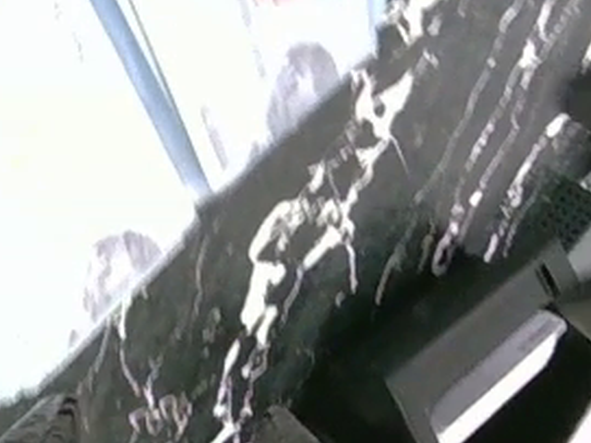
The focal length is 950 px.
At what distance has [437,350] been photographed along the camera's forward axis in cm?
36.3

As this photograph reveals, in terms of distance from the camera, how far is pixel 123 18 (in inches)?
6.67

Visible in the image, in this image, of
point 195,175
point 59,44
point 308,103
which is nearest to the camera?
point 59,44

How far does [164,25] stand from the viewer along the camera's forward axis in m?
0.18

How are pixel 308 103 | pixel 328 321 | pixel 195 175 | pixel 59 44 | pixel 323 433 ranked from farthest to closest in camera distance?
pixel 323 433 > pixel 328 321 > pixel 308 103 > pixel 195 175 > pixel 59 44

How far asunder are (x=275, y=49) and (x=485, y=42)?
134 millimetres

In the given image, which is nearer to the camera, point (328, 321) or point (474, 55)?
point (474, 55)

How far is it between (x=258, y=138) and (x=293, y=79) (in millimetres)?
16

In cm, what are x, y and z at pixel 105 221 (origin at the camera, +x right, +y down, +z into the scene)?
(-4.0, 0.0, 19.4)

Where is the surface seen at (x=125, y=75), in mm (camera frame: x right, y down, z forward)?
(-32, -27, 176)

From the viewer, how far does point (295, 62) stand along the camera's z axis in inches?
8.68

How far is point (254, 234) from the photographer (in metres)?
0.28

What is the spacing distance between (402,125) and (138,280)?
12.8cm

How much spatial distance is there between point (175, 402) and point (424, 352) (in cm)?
10.5

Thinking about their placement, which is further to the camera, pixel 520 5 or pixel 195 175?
pixel 520 5

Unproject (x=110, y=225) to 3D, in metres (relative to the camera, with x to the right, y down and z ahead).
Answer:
(-0.039, 0.001, 0.196)

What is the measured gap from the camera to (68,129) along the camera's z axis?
0.564 feet

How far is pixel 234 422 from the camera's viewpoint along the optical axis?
345 mm

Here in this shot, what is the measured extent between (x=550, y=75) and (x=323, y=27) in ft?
0.65

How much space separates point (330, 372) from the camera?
0.38 m

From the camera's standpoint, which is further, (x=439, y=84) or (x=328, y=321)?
(x=328, y=321)

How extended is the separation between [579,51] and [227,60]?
0.795ft

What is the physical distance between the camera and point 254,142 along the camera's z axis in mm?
225
